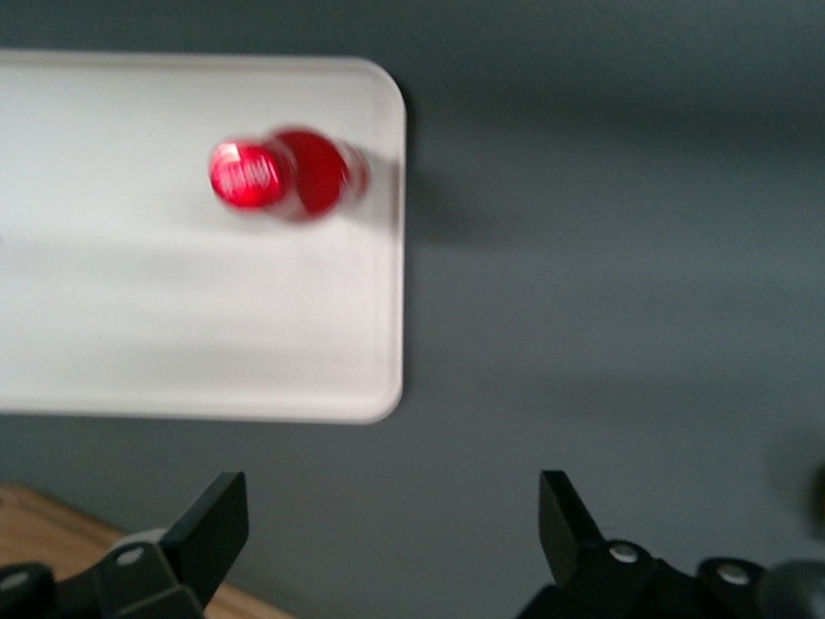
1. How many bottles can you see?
Just one
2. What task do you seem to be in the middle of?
I seem to be either picking something up from a surface or placing it there.
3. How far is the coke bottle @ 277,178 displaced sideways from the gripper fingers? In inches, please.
Looks like 1.9 inches to the left.
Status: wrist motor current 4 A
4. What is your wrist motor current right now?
4 A
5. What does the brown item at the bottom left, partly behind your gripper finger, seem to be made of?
It seems to be made of wood.
